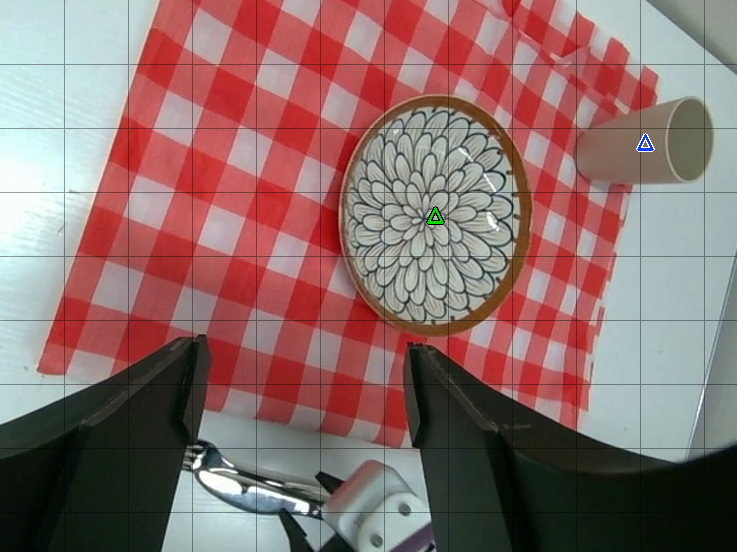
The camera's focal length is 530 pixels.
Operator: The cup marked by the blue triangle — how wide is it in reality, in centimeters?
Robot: 7.1
